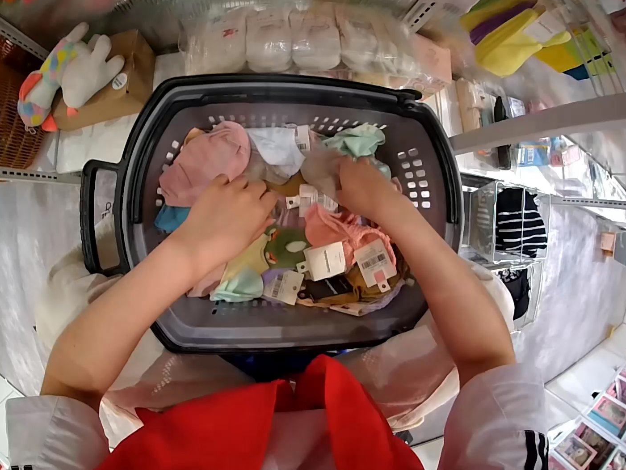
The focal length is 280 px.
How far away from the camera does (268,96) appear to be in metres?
0.32

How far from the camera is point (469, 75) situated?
0.60 m

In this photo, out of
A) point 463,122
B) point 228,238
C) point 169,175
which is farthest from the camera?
point 463,122

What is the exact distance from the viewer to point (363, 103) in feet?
1.13

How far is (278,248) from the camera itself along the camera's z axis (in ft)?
1.48

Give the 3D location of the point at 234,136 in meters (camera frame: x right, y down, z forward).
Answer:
(-0.115, -0.147, 0.378)

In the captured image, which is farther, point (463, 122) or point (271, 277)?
point (463, 122)

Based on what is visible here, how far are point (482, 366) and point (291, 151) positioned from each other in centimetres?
38.6

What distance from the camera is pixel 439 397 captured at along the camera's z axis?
11.88 inches

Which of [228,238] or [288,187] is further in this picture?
[288,187]

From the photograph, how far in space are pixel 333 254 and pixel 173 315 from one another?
26.7 centimetres

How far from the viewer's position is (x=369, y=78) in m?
0.43

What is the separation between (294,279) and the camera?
1.462 ft

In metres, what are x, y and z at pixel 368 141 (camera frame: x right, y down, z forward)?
(0.091, -0.151, 0.420)

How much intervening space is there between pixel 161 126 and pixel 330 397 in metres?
0.36

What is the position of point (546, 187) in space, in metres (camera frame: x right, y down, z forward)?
(0.822, -0.176, 0.695)

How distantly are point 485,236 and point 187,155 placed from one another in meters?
0.81

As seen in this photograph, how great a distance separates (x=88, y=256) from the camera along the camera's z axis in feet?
0.95

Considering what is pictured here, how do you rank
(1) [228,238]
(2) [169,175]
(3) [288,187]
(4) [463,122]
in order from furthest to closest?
1. (4) [463,122]
2. (3) [288,187]
3. (2) [169,175]
4. (1) [228,238]

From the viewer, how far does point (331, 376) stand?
0.23m

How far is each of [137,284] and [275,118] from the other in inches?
12.07

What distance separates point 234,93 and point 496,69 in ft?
1.30

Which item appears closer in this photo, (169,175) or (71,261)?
(71,261)
